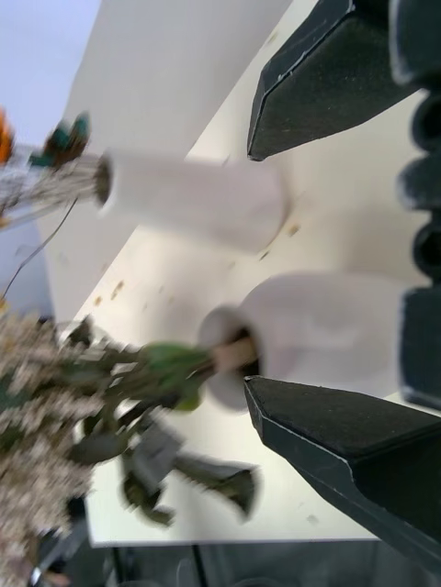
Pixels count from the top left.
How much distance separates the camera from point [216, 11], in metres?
Around 0.358 meters
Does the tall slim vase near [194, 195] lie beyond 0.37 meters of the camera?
No
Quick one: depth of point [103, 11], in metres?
Around 0.546 meters
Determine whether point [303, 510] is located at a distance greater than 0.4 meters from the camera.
No
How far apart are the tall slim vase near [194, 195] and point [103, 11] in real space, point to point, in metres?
Around 0.483 meters
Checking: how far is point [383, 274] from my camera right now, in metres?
Around 0.233 meters
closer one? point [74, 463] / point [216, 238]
Point [74, 463]
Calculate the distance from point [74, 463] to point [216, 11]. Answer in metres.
Around 0.417 meters
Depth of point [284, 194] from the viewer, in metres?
Around 0.297 meters
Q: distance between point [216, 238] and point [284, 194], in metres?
Around 0.066 meters
